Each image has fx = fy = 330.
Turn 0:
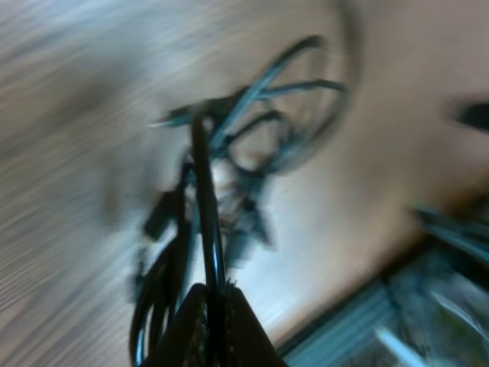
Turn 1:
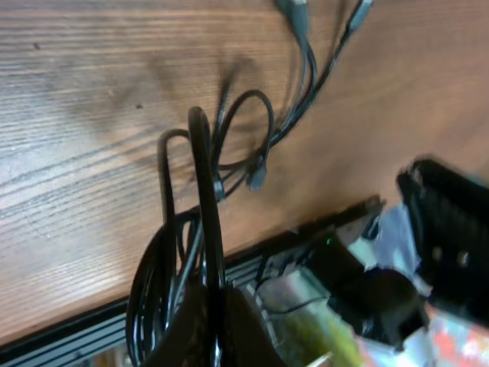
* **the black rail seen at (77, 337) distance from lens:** 32 centimeters
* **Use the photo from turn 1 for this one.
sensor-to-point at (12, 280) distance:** 25 centimeters
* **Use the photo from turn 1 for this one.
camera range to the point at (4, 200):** 21 centimeters
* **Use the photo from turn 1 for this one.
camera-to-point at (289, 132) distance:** 33 centimeters
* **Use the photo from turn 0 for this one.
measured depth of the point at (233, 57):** 22 centimeters
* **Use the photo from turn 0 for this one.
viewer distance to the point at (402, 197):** 34 centimeters
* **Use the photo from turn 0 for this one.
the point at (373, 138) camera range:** 29 centimeters
